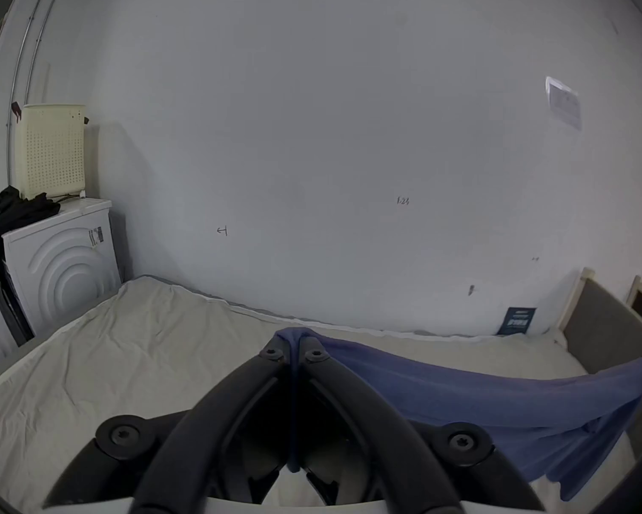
camera to point (x=385, y=344) distance pls
[a] 78.2 cm
[b] 149.7 cm
[a] 78.2 cm

camera to point (x=265, y=212) distance pls
[a] 44.6 cm
[b] 82.1 cm
[b] 82.1 cm

camera to point (x=439, y=119) distance pls
[a] 61.8 cm
[b] 39.8 cm
[c] 149.1 cm
[d] 96.0 cm
[a] 61.8 cm

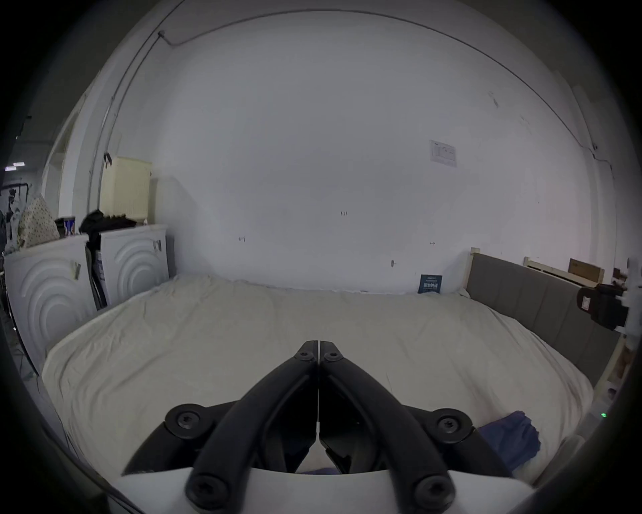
camera to point (x=218, y=323) distance pls
[a] 43.6 cm
[b] 61.1 cm
[b] 61.1 cm

camera to point (x=292, y=169) distance pls
[a] 106.9 cm
[b] 55.6 cm
[c] 394.9 cm
[d] 205.5 cm
[a] 106.9 cm

camera to point (x=231, y=317) distance pls
[a] 684.7 cm
[b] 316.7 cm
[c] 67.8 cm
[d] 146.5 cm
[c] 67.8 cm

